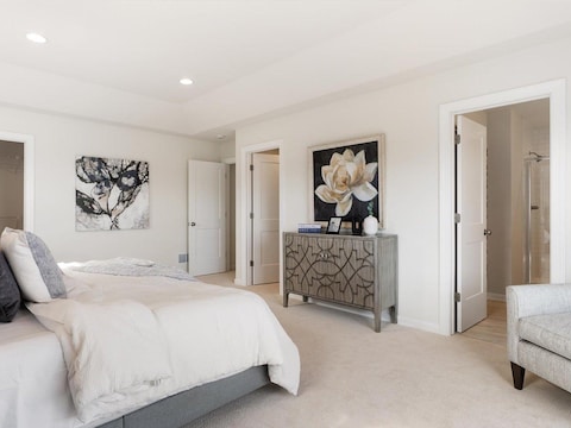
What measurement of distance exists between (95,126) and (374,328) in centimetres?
433

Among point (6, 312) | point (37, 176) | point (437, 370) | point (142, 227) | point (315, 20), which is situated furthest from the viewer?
point (142, 227)

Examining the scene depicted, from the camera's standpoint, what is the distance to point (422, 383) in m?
2.32

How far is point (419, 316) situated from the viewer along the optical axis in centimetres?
348

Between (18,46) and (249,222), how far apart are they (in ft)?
11.0

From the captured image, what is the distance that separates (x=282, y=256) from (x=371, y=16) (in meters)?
2.60

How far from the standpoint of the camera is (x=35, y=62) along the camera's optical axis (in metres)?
3.64

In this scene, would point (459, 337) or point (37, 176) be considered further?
point (37, 176)

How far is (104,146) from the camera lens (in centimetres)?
492

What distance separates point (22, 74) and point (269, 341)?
13.0 feet

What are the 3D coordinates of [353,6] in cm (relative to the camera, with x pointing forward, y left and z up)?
(284, -52, 160)

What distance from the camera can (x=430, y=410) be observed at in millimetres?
2002

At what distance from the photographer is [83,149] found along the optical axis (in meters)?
4.72

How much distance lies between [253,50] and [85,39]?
1.55m

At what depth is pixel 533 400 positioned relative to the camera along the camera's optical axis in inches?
84.6

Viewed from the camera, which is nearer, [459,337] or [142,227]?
[459,337]

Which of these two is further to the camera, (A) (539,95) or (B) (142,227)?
(B) (142,227)

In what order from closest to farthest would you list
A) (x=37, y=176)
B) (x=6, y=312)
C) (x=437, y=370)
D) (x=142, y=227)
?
(x=6, y=312) < (x=437, y=370) < (x=37, y=176) < (x=142, y=227)

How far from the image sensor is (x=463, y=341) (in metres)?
3.11

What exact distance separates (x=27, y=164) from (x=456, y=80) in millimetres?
4721

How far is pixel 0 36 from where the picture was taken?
3.08 meters

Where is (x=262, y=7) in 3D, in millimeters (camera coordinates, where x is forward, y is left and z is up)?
(2785, 184, 1582)

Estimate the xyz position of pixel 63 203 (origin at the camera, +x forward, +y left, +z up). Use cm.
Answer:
(454, 287, 13)
